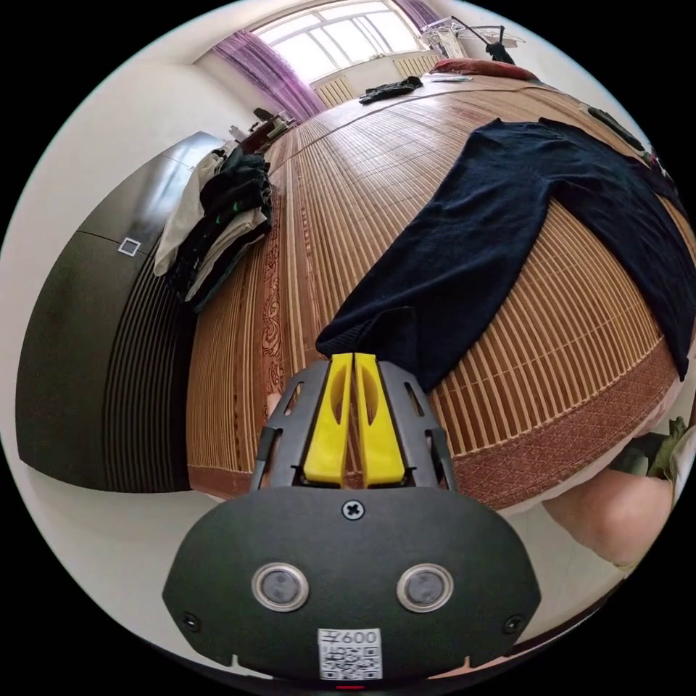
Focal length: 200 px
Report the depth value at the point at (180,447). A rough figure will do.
20 inches
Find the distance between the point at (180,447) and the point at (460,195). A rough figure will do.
40 inches
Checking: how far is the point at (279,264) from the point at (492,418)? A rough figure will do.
19 inches
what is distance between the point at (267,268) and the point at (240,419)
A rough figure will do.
14 inches
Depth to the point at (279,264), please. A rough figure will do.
16 inches
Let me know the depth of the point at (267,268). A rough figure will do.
17 inches
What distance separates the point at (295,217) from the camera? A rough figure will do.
18 inches
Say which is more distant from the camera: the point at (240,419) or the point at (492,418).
The point at (240,419)
